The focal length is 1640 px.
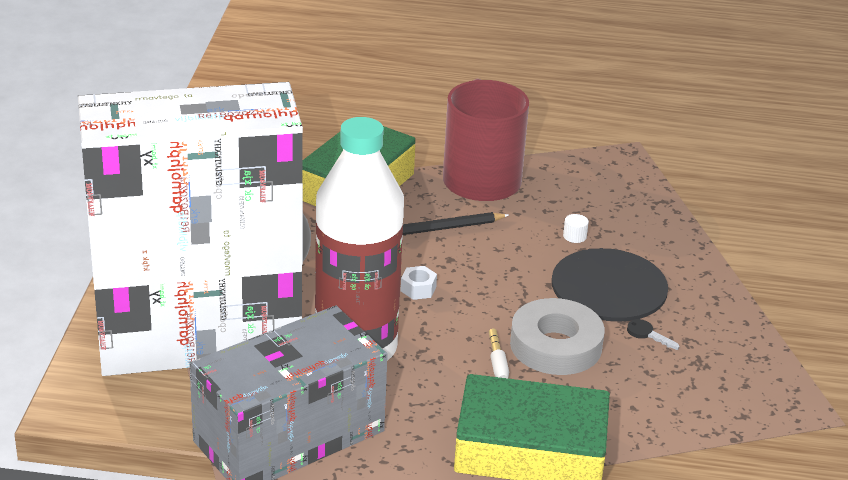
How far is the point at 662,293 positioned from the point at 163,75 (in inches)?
78.57

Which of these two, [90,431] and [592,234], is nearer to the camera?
[90,431]

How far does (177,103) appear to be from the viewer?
114.5 centimetres

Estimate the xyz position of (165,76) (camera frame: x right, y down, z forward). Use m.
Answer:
(-0.498, -0.315, 3.158)

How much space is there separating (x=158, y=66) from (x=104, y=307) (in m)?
2.066

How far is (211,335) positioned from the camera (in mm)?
1215

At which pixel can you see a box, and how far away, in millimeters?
(288, 396), 1099 millimeters

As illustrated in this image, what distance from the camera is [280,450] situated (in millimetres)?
1122

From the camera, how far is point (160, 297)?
1185mm

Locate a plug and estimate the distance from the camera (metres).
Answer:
(498, 356), 1.238 metres

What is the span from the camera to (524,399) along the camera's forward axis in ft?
3.802

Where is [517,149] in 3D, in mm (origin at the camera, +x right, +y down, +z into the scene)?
(81, -78, 1415)

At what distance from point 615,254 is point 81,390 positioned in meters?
0.454

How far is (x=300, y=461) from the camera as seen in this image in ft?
3.742

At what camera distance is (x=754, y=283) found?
1.351m

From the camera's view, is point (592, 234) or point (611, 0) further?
point (611, 0)

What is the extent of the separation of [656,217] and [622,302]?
0.448ft

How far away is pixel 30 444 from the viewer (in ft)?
3.833

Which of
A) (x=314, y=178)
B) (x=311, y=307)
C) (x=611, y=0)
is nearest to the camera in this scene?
(x=311, y=307)
